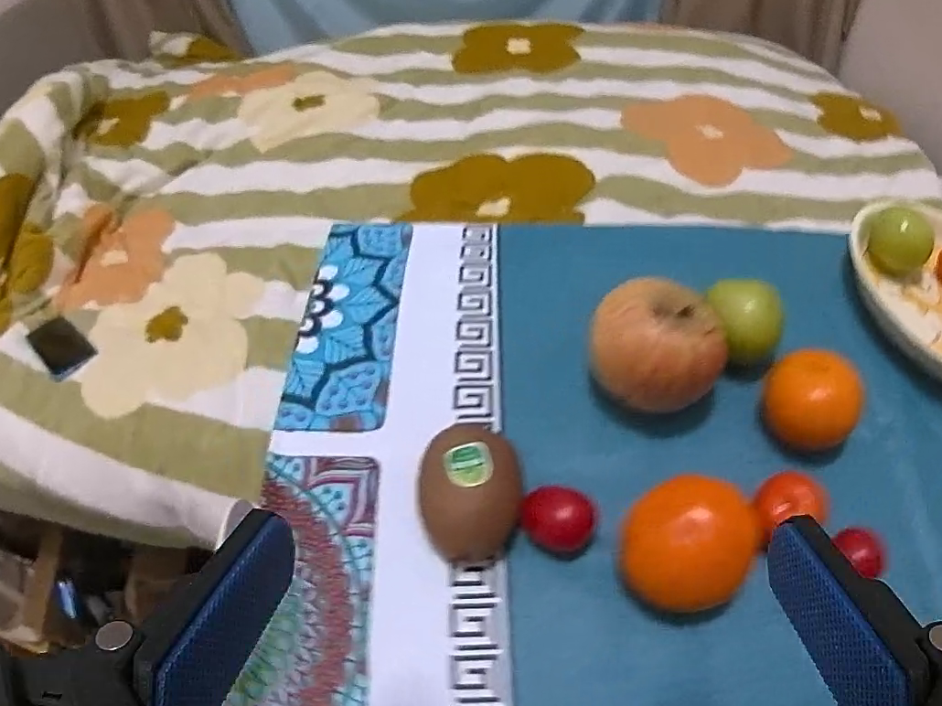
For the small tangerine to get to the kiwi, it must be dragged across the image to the left.
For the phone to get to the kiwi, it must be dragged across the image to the right.
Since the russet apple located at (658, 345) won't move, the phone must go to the right in the image to meet it.
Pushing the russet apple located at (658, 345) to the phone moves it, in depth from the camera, farther
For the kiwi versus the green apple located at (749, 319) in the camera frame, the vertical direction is down.
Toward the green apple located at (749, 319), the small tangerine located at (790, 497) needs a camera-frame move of 0.00 m left, 0.09 m up and 0.06 m forward.
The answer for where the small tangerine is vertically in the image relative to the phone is down.
